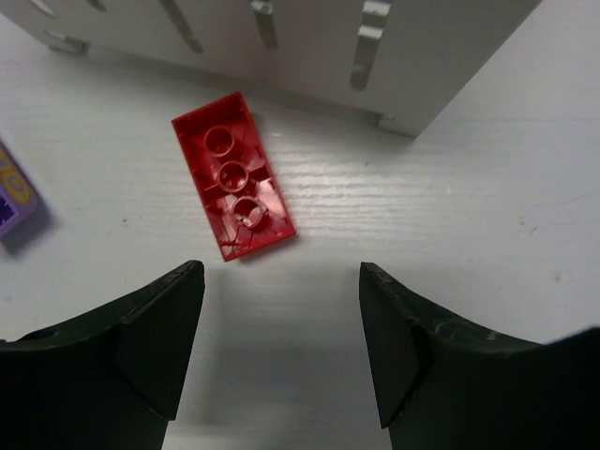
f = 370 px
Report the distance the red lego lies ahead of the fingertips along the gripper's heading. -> 3.5 centimeters.
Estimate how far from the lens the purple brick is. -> 16.4 centimeters.
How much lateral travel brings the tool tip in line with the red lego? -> Left 2.1 centimeters.
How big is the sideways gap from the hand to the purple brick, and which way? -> Left 11.9 centimeters.
